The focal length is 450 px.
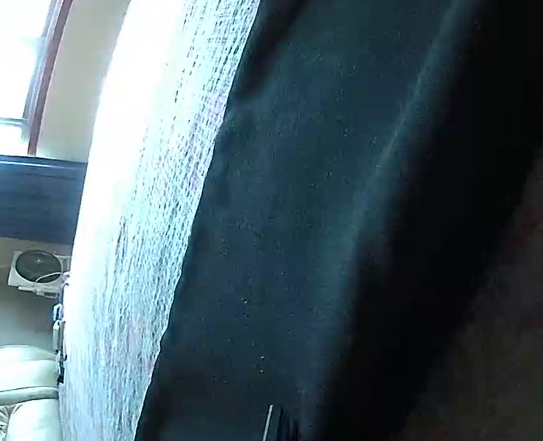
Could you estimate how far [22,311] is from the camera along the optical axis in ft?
8.678

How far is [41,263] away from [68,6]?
1820 millimetres

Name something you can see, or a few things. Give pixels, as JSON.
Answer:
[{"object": "pants", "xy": [384, 124]}]

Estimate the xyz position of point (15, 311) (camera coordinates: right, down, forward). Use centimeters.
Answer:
(-171.4, 51.8, 262.8)

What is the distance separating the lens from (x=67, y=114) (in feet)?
9.984

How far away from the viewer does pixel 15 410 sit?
66.72 inches

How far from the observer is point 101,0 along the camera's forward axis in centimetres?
277.6

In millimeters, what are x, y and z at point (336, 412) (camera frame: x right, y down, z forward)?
(16, 48, 106)

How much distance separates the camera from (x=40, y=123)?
2.984 m

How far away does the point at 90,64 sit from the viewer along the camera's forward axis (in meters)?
2.951

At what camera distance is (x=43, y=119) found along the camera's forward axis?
298.3 cm

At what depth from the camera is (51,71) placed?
2.862m
